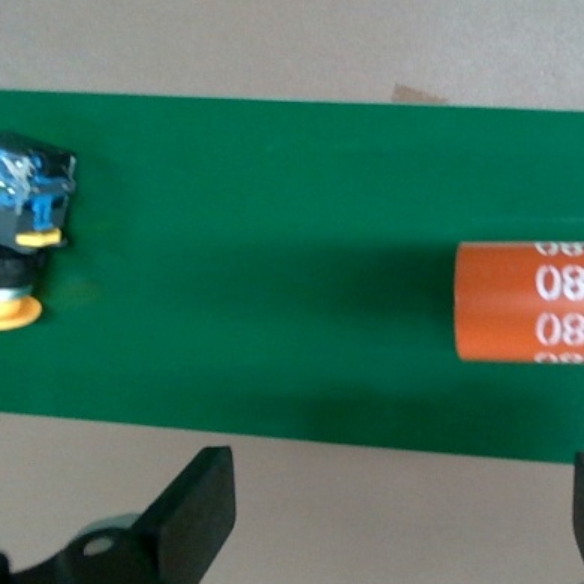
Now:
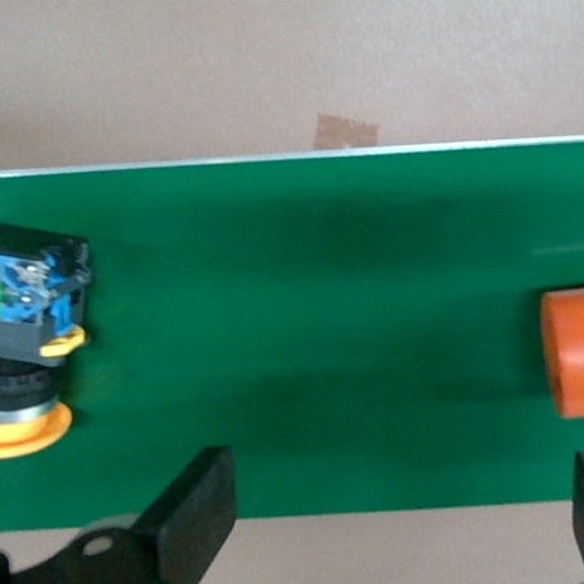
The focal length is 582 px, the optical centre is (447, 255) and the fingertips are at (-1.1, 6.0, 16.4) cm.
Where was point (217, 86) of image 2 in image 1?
[309, 50]
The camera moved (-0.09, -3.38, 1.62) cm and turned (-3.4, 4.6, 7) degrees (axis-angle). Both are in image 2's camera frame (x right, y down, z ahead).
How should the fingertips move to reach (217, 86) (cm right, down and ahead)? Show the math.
Match in image 1: (309, 50)
Lens distortion: small
With the camera's turn undone = (309, 50) rotated by (3.4, -4.6, -7) degrees = (227, 27)
Parallax in y = 27 − 86 = -59 px
Pixels from centre = 27 − 255 = -228 px
Depth = (focal length × move down − pixels from centre × move ahead) ÷ parallax = (582 × (-3.38) − (-228) × 1.62) ÷ (-59) = (-1967.16 − (-369.36)) ÷ (-59) = -1597.8 ÷ (-59) = 27.1 cm
Right of the camera ≈ -10.8 cm
Down from the camera ≈ -8.0 cm
Offset = (right, down, depth) − fingertips = (-10.8, -8.0, 27.1) − (-1.1, 6.0, 16.4) = (-9.7, -14.0, 10.7) cm
Between the fingers? no
